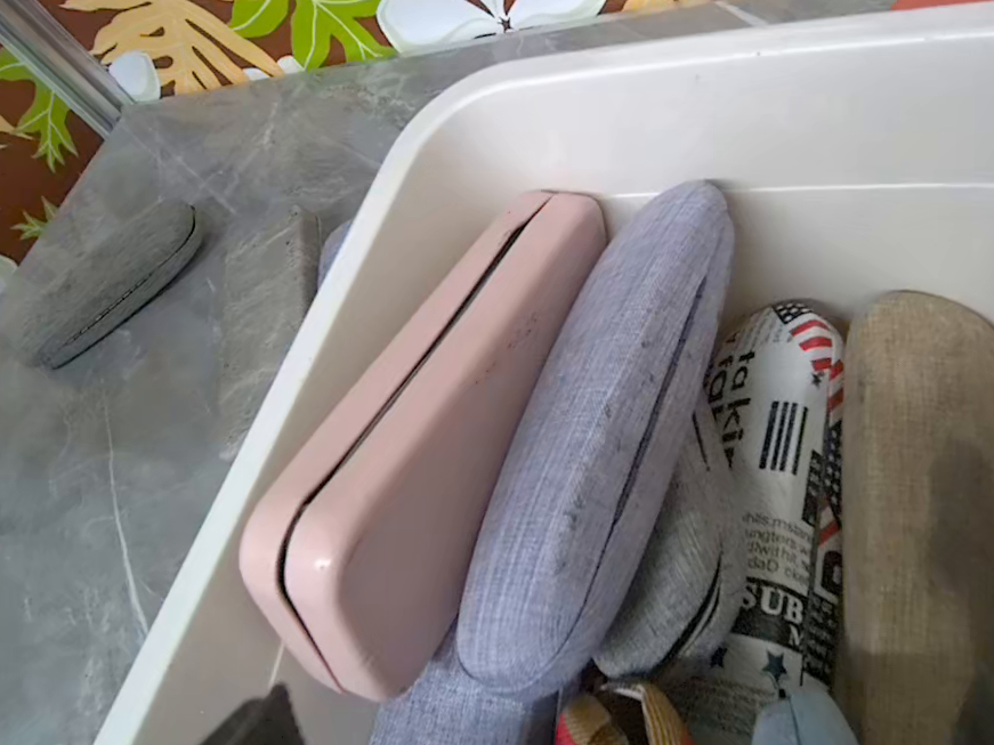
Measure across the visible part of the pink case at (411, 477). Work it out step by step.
Actual size ≈ 16.2 cm
Edge pixels: (294, 653), (594, 204)
Size in the image = √((594 - 294)² + (653 - 204)²) = 540 px
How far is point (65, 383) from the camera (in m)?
0.565
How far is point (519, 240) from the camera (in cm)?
26.3
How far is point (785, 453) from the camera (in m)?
0.248
